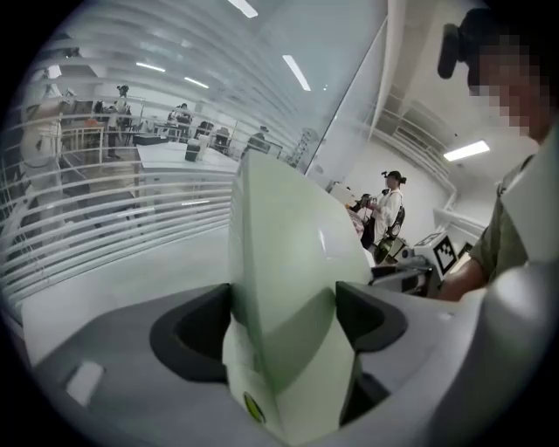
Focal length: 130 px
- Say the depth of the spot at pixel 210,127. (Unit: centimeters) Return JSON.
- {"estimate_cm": 19.7}
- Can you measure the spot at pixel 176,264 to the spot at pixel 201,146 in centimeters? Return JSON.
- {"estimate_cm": 23.0}
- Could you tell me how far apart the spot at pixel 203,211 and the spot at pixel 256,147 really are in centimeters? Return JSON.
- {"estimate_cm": 21.6}
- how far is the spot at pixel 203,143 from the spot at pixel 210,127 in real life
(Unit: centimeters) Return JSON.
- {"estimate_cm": 3.4}
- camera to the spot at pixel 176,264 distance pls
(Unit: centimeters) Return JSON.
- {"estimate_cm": 20.8}
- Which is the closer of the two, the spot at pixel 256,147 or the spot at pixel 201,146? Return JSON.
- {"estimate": "spot at pixel 201,146"}
